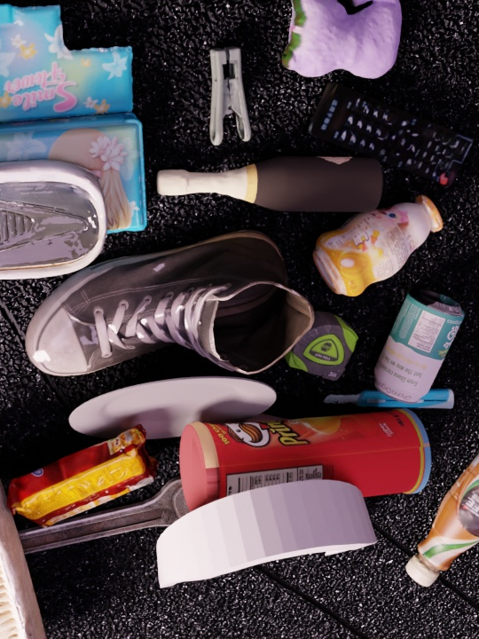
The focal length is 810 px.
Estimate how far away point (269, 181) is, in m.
0.655
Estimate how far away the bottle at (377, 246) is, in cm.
71.1
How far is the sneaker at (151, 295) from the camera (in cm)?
66.9
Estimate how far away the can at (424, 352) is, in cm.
77.1
